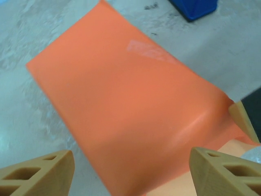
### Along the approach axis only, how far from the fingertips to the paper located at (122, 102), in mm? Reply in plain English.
Only counting the approach direction, the paper located at (122, 102) is forward of the fingertip plane by 84 mm.

